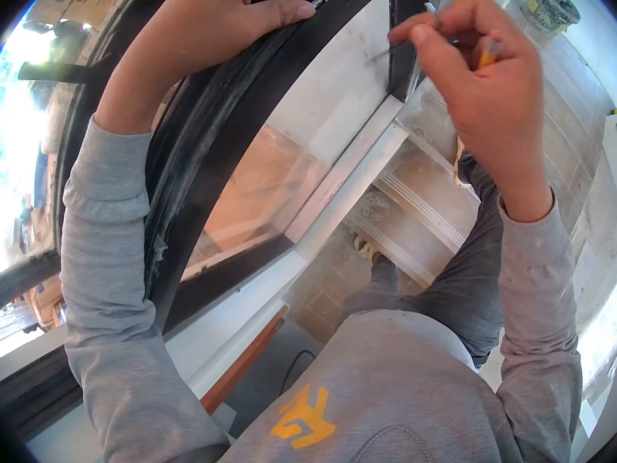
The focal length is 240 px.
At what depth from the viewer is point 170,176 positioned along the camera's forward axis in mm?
182

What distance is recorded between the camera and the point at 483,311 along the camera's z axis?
12.68 inches

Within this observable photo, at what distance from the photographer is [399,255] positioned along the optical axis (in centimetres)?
114.8

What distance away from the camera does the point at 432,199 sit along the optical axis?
96.7cm

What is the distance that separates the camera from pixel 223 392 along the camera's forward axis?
871 millimetres

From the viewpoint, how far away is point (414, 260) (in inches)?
44.52

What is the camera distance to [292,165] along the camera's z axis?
0.99 m

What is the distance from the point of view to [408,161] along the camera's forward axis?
0.96 meters

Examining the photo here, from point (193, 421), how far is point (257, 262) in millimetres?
764

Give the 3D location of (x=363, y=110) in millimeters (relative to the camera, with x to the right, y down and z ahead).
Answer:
(199, -445, 770)

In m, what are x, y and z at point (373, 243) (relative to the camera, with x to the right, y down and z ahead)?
(0.340, 0.064, 1.216)

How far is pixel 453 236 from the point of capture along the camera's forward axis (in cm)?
94.9

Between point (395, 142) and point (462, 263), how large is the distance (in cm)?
61.8

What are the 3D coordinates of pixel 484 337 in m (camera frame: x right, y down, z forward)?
(0.329, 0.203, 0.321)

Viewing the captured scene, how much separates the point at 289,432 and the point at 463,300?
369mm
